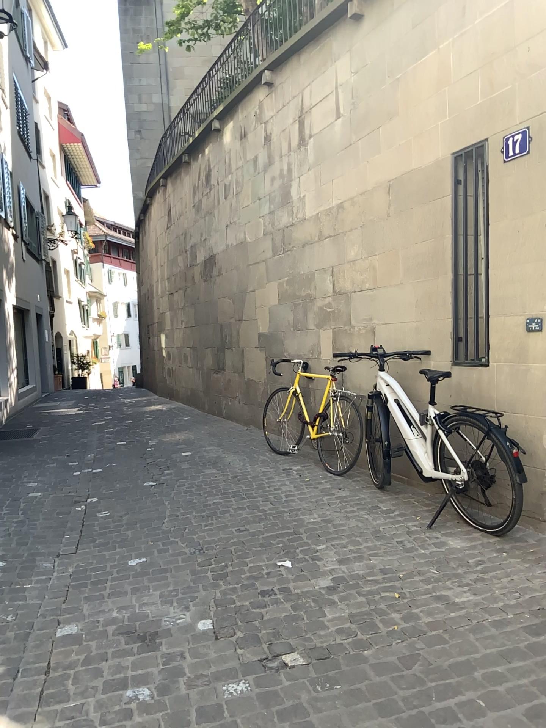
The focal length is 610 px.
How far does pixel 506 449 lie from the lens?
337 cm

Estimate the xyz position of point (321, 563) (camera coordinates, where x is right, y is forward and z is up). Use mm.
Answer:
(255, 3277, -1085)

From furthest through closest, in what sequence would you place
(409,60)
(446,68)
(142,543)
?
1. (409,60)
2. (446,68)
3. (142,543)

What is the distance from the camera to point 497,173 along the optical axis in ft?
12.2

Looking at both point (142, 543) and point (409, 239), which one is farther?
point (409, 239)

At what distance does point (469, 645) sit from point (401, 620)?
32 centimetres

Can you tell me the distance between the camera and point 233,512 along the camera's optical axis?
430 centimetres

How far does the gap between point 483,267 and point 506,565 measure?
1853mm

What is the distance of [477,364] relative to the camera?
3945mm

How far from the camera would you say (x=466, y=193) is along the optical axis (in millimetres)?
4059

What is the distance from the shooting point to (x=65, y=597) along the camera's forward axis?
310cm

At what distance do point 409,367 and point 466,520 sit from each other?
133 cm

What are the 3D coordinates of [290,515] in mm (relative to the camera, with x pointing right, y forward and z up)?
(109, 4148, -1043)

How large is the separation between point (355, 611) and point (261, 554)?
0.88 metres

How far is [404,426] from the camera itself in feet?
13.6

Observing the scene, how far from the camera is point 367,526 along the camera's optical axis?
12.4 feet

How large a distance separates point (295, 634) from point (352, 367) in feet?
8.83

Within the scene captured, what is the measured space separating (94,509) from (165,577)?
154 cm

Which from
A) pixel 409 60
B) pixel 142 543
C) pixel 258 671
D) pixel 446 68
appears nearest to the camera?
pixel 258 671

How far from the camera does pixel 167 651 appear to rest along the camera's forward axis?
8.22 feet

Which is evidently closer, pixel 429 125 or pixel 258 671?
pixel 258 671

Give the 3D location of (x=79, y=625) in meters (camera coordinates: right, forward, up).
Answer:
(-0.89, 2.79, -1.21)
